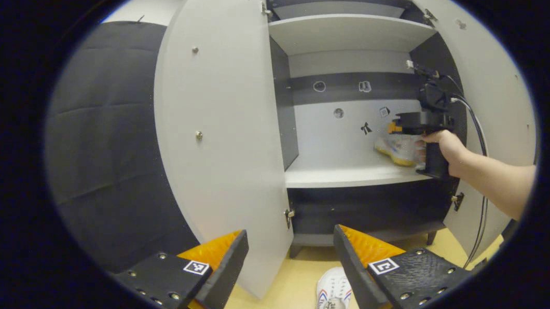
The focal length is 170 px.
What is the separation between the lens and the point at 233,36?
0.169m

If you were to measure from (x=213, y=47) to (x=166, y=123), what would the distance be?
4.51 inches

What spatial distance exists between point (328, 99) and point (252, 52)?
1.175 ft

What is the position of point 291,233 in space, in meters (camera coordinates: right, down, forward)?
(0.042, 0.246, 0.404)

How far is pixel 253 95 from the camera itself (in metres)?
0.236

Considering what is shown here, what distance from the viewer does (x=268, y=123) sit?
0.290 metres

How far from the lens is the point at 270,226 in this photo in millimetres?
283

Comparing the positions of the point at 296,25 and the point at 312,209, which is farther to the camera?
the point at 312,209

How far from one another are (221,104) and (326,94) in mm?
439

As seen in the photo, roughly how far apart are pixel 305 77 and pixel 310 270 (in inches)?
28.05

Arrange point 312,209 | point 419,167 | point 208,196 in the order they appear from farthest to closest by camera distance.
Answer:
point 312,209 > point 419,167 > point 208,196

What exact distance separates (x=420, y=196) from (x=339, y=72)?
598 mm

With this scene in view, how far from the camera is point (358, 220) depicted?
43.2 cm

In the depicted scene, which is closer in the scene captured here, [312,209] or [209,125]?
[209,125]

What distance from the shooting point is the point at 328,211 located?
20.38 inches

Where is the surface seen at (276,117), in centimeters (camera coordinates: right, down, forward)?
(0.2, -8.5, 32.5)

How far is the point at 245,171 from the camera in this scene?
0.218m

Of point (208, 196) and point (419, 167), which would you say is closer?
point (208, 196)

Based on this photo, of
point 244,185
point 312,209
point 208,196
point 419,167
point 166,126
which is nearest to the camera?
point 166,126

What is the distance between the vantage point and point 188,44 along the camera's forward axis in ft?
0.352

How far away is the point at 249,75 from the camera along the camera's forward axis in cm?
22.1

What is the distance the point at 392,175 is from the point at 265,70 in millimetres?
365

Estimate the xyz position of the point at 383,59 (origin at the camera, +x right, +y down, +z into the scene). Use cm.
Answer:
(37.4, -37.4, 39.2)
